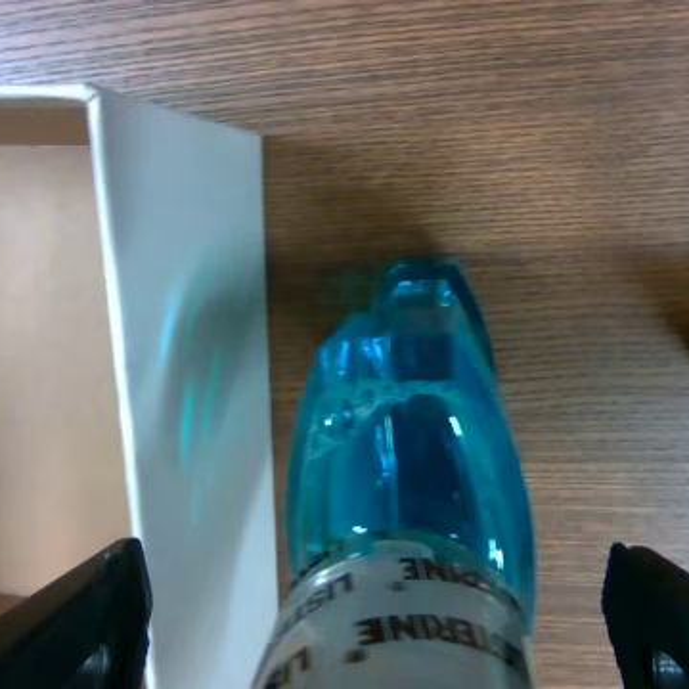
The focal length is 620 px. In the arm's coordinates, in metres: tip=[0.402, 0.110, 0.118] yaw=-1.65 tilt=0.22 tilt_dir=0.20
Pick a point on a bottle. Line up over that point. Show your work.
Bottle: at (408, 605)
Going straight down, the gripper lands at: (416, 362)
Gap right in the image ≈ 0.004 m
Gap up in the image ≈ 0.013 m (as if seen from straight overhead; perspective puts the point's pixel below the landing spot)
Image right, in the arm's axes = (cos(yaw), sin(yaw)) = (cos(-1.65), sin(-1.65)) = (-0.079, -0.997)
Image up, in the arm's axes = (-sin(yaw), cos(yaw)) = (0.997, -0.079)
Move = gap right * image right + gap up * image up = 0.004 * (-0.079, -0.997) + 0.013 * (0.997, -0.079) = (0.013, -0.005) m
Target = tip + move = (0.402, 0.110) + (0.013, -0.005) = (0.415, 0.105) m
Length of the move = sqrt(0.013^2 + (-0.005)^2) = 0.014 m
Lined up before the move (within 0.02 m)? 0.014 < 0.02, so yes
